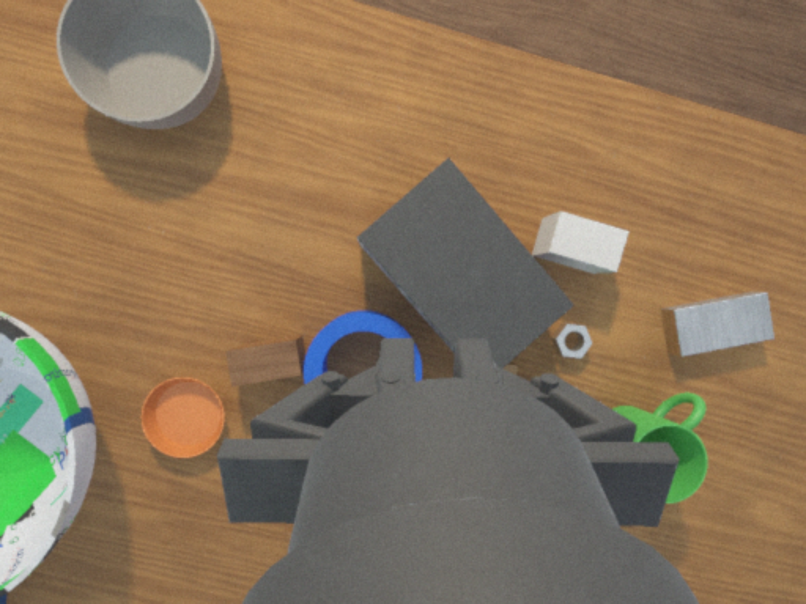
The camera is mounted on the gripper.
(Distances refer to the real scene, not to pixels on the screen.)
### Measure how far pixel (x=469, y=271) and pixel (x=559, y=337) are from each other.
14.0cm

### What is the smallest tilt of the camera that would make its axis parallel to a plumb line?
4 deg

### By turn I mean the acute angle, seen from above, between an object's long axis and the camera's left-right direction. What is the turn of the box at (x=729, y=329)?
10 deg

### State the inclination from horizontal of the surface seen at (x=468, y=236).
0 deg

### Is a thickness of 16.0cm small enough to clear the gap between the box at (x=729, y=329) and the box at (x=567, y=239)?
no

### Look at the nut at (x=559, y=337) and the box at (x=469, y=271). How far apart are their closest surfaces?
3.0cm

